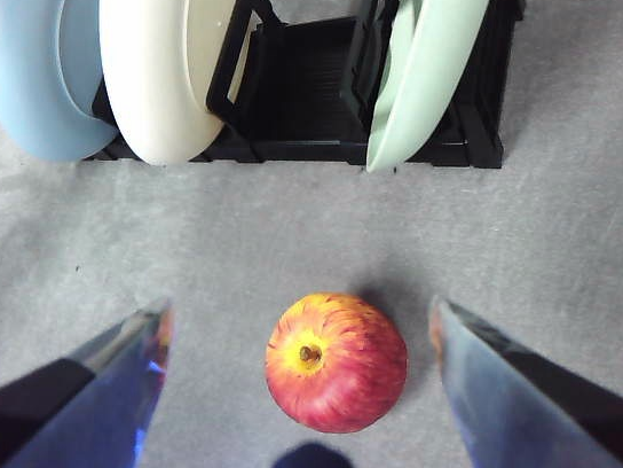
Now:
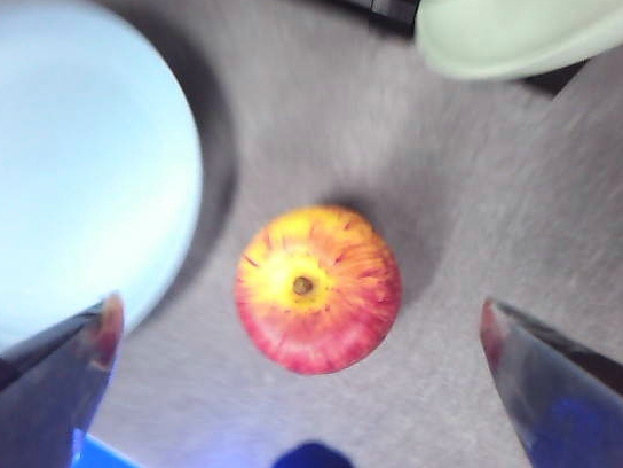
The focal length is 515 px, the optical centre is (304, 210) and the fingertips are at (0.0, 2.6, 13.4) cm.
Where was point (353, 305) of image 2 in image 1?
[340, 357]
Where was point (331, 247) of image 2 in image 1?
[318, 316]
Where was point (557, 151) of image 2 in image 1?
[515, 207]
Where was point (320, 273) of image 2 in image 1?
[316, 340]
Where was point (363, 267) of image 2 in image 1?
[343, 326]
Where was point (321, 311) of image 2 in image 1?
[321, 369]
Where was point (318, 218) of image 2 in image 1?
[310, 299]
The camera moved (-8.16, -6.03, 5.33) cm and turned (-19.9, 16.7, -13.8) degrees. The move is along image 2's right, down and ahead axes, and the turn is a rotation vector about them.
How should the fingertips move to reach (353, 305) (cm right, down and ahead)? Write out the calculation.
Match in image 1: (340, 357)
Lens distortion: small
Without the rotation = (340, 357) rotated by (19.9, -16.7, 13.8) degrees = (175, 162)
Shift in x = 175 - 353 = -178 px
Pixels from centre = 175 - 304 = -129 px
Depth = (focal length × move right - pixels from centre × move ahead) / shift = (515 × (-8.16) - (-129) × 5.33) / (-178) = (-4202.4 - (-687.57)) / (-178) = -3514.83 / (-178) = 19.7 cm
Right of the camera = (x - centre x) × depth / focal length = (353 - 304) × 19.7 / 515 = 1.9 cm
Down from the camera = (y - centre y) × depth / focal length = (305 - 210) × 19.7 / 515 = 3.6 cm
From the fingertips = (right, down, depth) - fingertips = (1.9, 3.6, 19.7) - (0.0, 2.6, 13.4) = (1.9, 1.0, 6.3) cm
Between the fingers? no
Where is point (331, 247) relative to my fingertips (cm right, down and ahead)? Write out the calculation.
Match in image 1: (318, 316)
Lens distortion: small
Without the rotation = (318, 316) rotated by (19.9, -16.7, 13.8) degrees = (160, 118)
Shift in x = 160 - 331 = -171 px
Pixels from centre = 160 - 304 = -144 px
Depth = (focal length × move right - pixels from centre × move ahead) / shift = (515 × (-8.16) - (-144) × 5.33) / (-171) = (-4202.4 - (-767.52)) / (-171) = -3434.88 / (-171) = 20.1 cm
Right of the camera = (x - centre x) × depth / focal length = (331 - 304) × 20.1 / 515 = 1.1 cm
Down from the camera = (y - centre y) × depth / focal length = (247 - 210) × 20.1 / 515 = 1.4 cm
From the fingertips = (right, down, depth) - fingertips = (1.1, 1.4, 20.1) - (0.0, 2.6, 13.4) = (1.1, -1.2, 6.7) cm
Between the fingers? no
